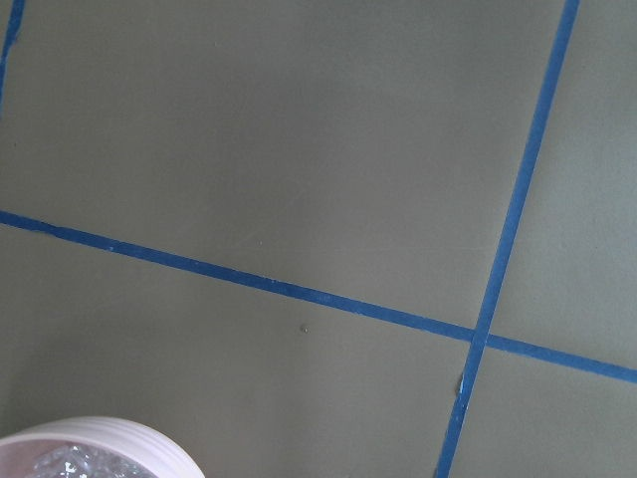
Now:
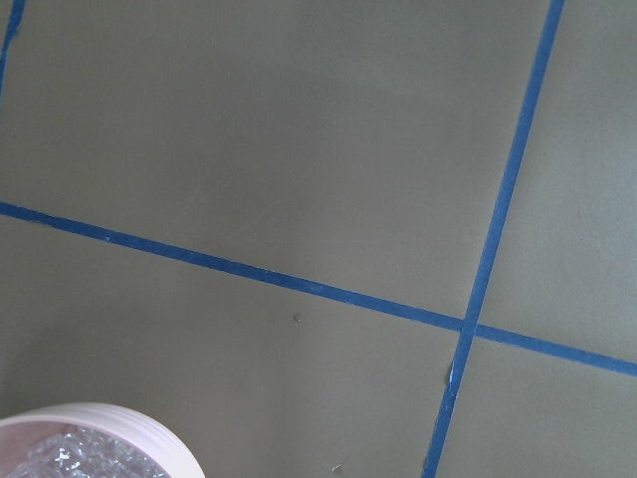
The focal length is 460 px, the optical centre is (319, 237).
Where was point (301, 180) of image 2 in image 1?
[307, 188]
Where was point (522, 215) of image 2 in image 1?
[534, 222]
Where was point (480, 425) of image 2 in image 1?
[491, 436]
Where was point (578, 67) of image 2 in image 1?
[594, 68]
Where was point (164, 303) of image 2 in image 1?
[169, 313]
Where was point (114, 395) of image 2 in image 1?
[120, 406]
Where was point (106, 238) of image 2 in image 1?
[110, 248]
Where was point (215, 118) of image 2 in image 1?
[219, 124]
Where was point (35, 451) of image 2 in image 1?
[42, 463]
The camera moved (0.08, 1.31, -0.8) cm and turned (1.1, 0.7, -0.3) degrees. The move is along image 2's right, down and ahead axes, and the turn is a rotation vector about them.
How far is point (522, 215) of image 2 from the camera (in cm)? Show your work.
Same point in image 1: (534, 222)
Lens distortion: small
Corrected for the turn = (534, 222) rotated by (-1.1, -0.7, 0.3) degrees = (527, 232)
Shift in y = 232 − 215 = 17 px
Pixels from centre = 232 − 237 = -5 px
Depth = (focal length × move down − pixels from centre × move ahead) / shift = (460 × 1.31 − (-5) × (-0.8)) / 17 = (602.6 − 4) / 17 = 598.6 / 17 = 35.2 cm
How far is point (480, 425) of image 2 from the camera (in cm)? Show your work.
Same point in image 1: (491, 436)
Lens distortion: small
Corrected for the turn = (491, 436) rotated by (-1.1, -0.7, 0.3) degrees = (485, 447)
Shift in y = 447 − 425 = 22 px
Pixels from centre = 447 − 237 = 210 px
Depth = (focal length × move down − pixels from centre × move ahead) / shift = (460 × 1.31 − 210 × (-0.8)) / 22 = (602.6 − (-168)) / 22 = 770.6 / 22 = 35.0 cm
